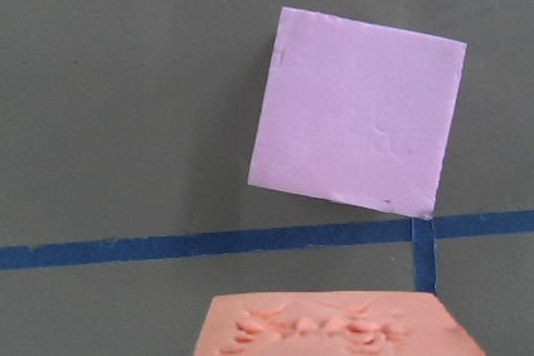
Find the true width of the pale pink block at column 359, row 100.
6.1 cm
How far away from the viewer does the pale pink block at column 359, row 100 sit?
19.1 cm
